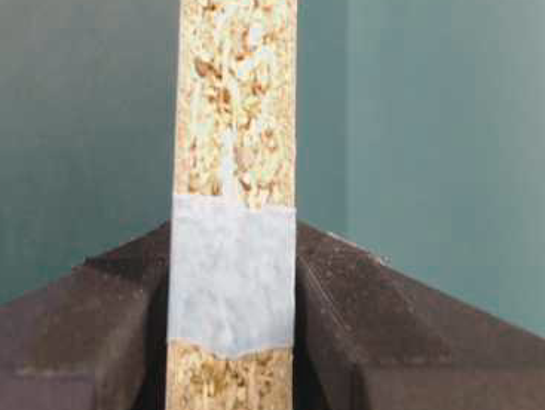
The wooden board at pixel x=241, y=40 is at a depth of 12.4 cm.
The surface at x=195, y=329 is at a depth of 11.5 cm.
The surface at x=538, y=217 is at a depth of 19.2 cm.
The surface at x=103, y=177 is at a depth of 18.1 cm.
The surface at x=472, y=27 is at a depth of 19.7 cm.
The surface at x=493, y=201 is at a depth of 19.1 cm.
